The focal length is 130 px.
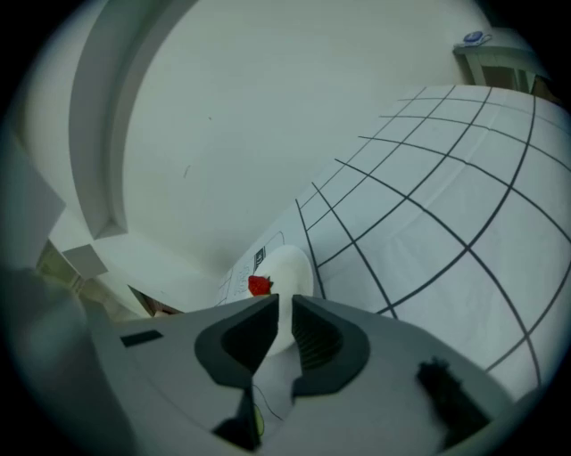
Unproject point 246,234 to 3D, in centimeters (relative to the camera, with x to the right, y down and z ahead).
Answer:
(-15.6, 3.2, 49.6)

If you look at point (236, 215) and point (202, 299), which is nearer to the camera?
point (236, 215)

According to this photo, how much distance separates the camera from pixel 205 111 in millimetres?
242

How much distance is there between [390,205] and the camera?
10.6cm

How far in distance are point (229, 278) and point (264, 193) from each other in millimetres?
279

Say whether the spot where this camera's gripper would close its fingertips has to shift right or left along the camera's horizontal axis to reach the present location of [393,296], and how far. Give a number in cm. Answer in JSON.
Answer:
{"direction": "right", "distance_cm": 7.8}

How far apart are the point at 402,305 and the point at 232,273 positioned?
408 mm

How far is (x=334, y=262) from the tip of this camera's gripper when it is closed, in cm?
5.9

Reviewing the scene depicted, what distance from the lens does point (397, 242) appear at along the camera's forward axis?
87mm

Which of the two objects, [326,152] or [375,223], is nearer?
[375,223]

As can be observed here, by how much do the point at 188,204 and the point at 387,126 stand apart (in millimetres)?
562

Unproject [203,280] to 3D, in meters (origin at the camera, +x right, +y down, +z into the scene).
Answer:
(-0.471, 0.307, 0.653)

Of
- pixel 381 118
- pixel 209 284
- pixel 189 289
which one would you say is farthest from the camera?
pixel 209 284

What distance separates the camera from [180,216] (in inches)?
17.04

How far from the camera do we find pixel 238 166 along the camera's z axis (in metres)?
0.34

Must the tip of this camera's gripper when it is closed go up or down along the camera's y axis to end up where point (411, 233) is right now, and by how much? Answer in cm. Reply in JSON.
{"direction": "up", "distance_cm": 4.7}

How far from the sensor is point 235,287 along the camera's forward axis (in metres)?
0.31

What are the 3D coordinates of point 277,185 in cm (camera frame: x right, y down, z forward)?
(-3.2, -11.8, 38.1)

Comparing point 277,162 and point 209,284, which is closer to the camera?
point 277,162

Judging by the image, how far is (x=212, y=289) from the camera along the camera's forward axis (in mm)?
660

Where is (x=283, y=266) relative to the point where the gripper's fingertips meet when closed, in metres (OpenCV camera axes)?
(0.000, 0.003, 0.075)

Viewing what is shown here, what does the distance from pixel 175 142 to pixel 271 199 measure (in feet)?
1.09

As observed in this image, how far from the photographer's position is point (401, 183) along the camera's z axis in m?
0.10

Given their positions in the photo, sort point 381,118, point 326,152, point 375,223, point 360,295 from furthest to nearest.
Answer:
point 326,152, point 381,118, point 375,223, point 360,295

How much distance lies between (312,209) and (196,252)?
0.61 meters

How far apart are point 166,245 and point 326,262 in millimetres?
759

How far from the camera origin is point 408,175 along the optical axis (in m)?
0.10
